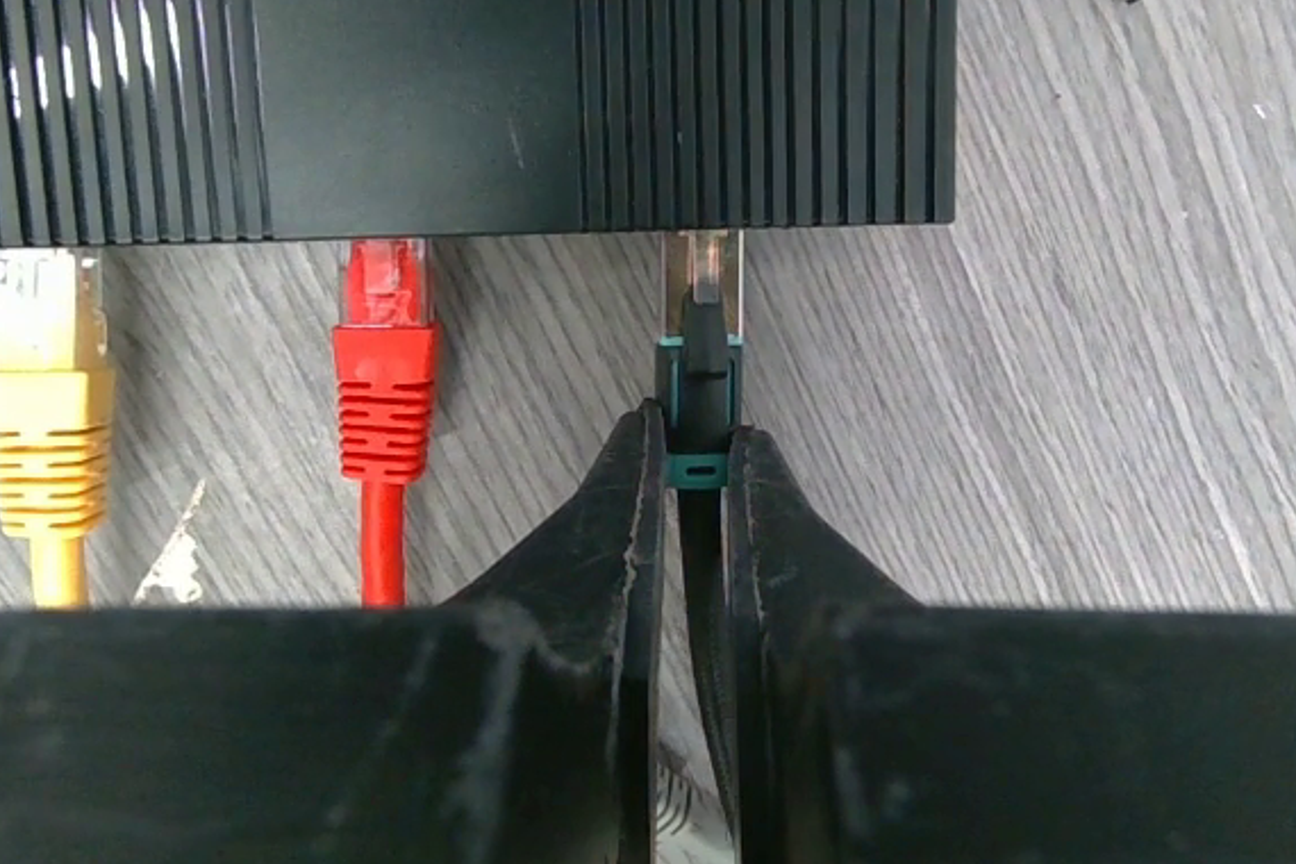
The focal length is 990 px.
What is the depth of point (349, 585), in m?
0.154
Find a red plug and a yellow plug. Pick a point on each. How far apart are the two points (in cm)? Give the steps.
Red plug: pixel (385, 333), depth ≈ 13.1 cm
Yellow plug: pixel (44, 387), depth ≈ 12.5 cm
Offset in the image plane ≈ 4.3 cm
Depth offset = 13.1 - 12.5 = 0.6 cm
Distance = √(offset in the image plane² + depth offset²) = √(4.3² + 0.6²) = 4.3 cm
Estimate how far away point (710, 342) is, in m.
0.129
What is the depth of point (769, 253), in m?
0.158
